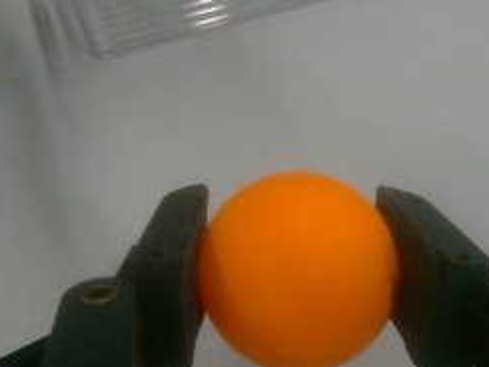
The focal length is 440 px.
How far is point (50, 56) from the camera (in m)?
0.24
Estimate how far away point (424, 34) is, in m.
0.26
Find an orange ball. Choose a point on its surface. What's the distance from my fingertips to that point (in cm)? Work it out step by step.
Where the fingertips would meet: pixel (285, 214), depth ≈ 11.2 cm
Orange ball: pixel (296, 254), depth ≈ 6.3 cm
Ahead = object depth - fingertip depth = 6.3 - 11.2 = -4.9 cm
Right of the fingertips ≈ -0.2 cm
Down from the fingertips ≈ 0.3 cm
Straight-line distance = √(ahead² + right² + down²) = √((-4.9)² + (-0.2)² + 0.3²) = 4.9 cm
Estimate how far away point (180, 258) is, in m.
0.07
